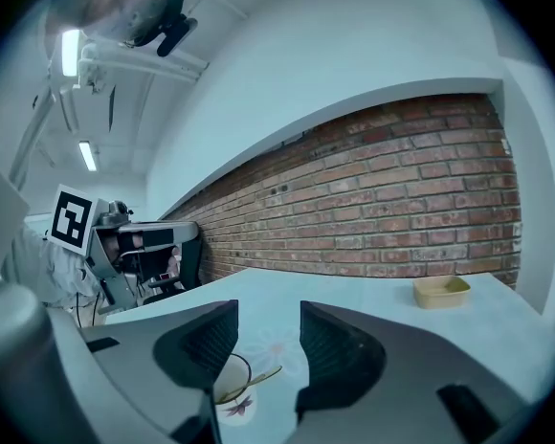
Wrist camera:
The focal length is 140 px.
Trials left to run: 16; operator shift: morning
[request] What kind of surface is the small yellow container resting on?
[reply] It is resting on a pale, flat tabletop.
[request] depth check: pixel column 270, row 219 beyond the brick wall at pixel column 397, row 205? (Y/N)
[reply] Y
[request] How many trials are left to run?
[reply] There are 16 trials left to run.
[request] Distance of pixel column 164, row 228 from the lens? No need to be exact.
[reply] ~15 cm
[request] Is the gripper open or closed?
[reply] The gripper is open, with a gap between its two dark fingers.
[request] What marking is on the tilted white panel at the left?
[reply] It has a black and white square marker that looks like a simple code.
